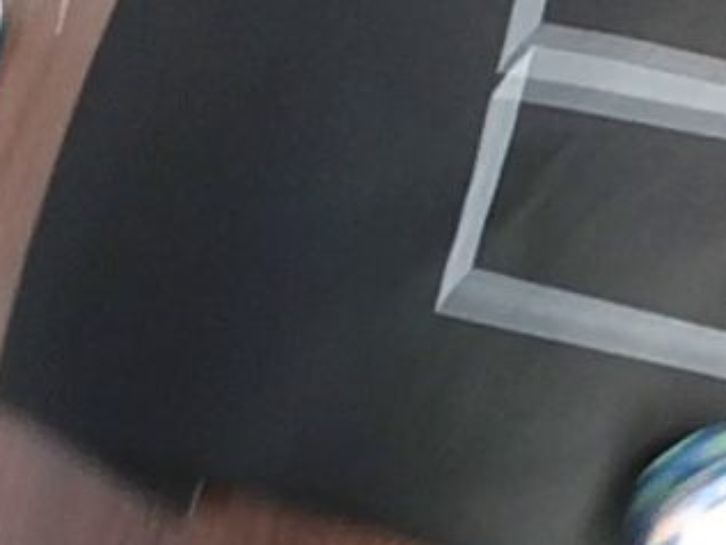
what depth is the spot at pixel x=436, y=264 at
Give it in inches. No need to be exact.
9 inches
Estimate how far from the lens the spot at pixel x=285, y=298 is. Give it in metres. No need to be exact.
0.23 metres
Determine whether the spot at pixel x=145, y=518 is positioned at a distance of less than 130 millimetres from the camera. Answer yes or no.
No
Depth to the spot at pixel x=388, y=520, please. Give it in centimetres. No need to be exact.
21 centimetres
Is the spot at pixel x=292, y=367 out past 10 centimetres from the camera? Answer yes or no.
Yes
